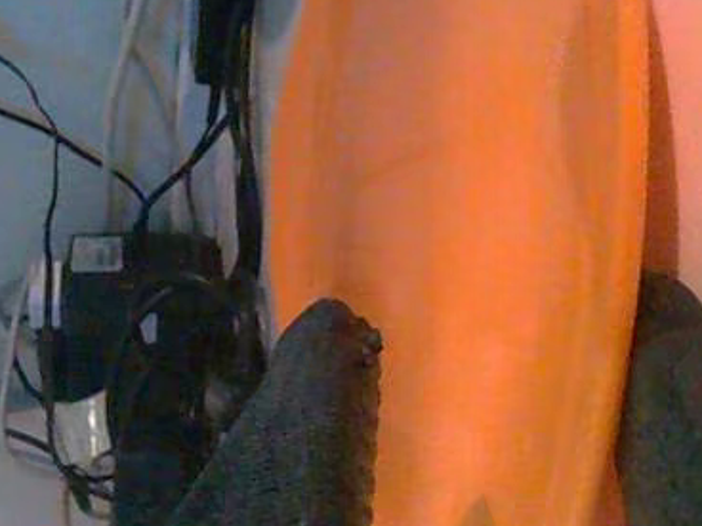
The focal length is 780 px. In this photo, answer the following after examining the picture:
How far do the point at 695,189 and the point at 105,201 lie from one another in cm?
53.6

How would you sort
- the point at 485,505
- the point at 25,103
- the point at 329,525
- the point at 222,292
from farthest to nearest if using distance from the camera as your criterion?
1. the point at 25,103
2. the point at 222,292
3. the point at 485,505
4. the point at 329,525

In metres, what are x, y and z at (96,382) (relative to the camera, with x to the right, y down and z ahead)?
(-0.174, 0.083, 0.549)

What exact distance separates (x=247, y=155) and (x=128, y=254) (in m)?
0.17

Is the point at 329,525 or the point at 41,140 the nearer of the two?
the point at 329,525

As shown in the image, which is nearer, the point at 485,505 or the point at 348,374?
the point at 348,374

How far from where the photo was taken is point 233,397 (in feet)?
1.33

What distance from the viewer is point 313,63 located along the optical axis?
0.27 meters

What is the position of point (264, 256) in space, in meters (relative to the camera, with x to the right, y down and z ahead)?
(-0.047, -0.003, 0.435)

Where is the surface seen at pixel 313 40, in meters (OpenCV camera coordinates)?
(-0.012, -0.074, 0.264)

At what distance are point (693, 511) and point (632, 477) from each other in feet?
0.04

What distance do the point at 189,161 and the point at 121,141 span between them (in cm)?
6.1

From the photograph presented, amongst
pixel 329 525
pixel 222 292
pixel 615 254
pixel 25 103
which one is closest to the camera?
pixel 329 525

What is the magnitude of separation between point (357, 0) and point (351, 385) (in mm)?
175

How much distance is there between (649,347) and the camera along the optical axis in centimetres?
8.1

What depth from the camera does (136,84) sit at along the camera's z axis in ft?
1.73

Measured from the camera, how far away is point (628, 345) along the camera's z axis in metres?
0.08

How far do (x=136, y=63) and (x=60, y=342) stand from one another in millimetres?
196

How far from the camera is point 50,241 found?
60.2 centimetres

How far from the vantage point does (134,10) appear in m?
0.49

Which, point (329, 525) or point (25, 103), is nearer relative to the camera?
point (329, 525)

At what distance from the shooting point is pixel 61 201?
0.58 meters

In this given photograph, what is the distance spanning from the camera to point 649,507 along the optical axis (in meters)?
0.07
